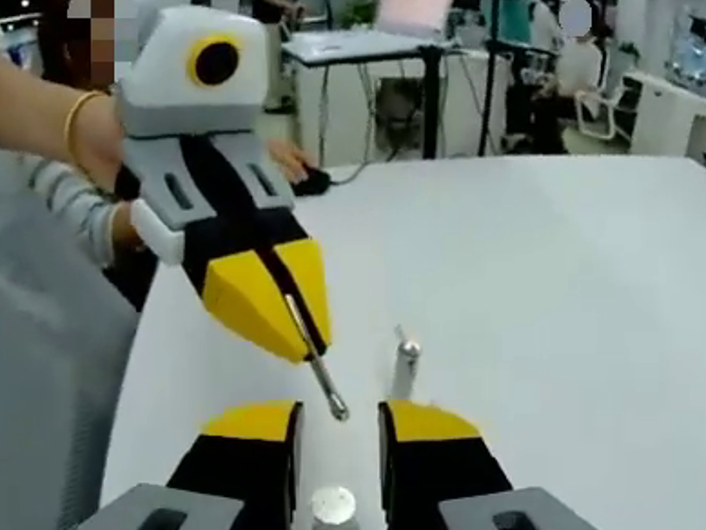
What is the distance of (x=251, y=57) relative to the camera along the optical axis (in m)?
0.160

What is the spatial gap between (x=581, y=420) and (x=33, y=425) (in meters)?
0.386

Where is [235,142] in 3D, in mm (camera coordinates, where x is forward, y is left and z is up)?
(189, 62, 64)

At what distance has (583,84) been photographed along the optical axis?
1.721 metres

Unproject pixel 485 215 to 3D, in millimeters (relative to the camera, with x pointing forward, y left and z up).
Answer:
(454, -165, 59)

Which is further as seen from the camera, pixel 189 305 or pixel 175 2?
pixel 189 305

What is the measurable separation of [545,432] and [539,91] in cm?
221.8

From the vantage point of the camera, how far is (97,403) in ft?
0.792

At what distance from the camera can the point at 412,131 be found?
7.787 ft

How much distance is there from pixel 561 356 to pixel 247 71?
302mm

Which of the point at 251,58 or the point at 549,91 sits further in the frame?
the point at 549,91

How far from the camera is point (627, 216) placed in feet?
1.494

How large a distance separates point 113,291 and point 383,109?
219.5cm

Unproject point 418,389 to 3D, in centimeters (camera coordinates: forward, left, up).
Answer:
(26.3, -4.7, -8.9)

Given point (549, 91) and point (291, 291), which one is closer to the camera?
point (291, 291)

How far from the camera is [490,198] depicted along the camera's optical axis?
0.489 m

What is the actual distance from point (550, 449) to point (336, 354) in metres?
0.174

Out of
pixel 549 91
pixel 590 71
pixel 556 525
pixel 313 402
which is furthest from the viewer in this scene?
pixel 549 91

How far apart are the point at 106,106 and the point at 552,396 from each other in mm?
363

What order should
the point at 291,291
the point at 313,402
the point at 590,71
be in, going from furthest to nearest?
1. the point at 590,71
2. the point at 313,402
3. the point at 291,291

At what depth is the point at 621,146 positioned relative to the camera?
2815 mm

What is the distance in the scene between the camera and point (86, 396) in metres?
0.234

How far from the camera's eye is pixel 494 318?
31.5cm
